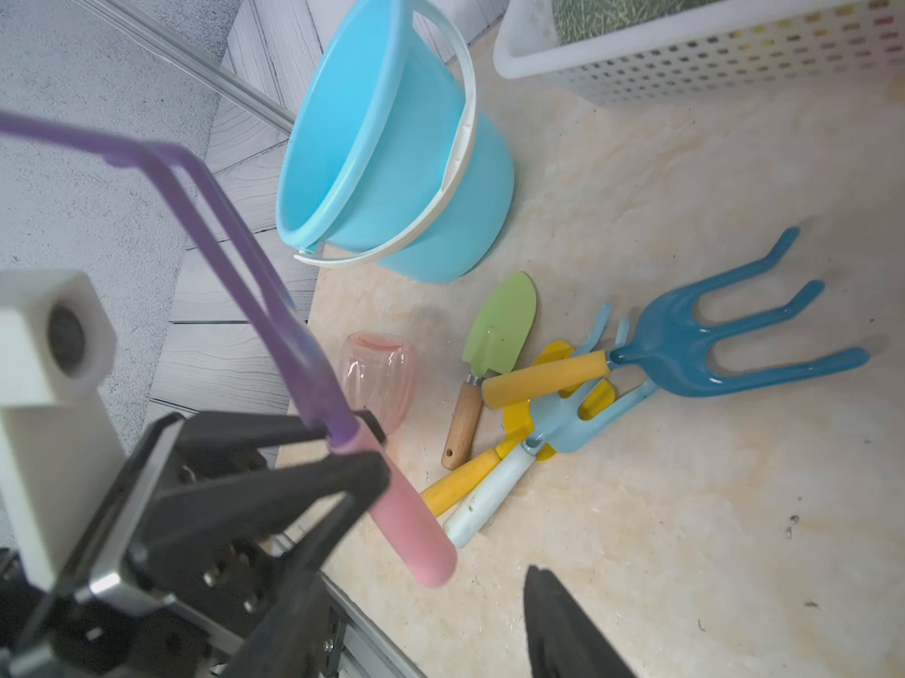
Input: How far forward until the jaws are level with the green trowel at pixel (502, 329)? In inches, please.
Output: about 10.4in
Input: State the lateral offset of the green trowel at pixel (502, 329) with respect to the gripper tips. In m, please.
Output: 0.068m right
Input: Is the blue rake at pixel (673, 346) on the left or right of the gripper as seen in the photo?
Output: right
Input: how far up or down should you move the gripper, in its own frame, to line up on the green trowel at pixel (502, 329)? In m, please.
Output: 0.045m down
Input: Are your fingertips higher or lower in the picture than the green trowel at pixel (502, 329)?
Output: lower
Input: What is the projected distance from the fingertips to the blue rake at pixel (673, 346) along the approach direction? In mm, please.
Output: about 154mm
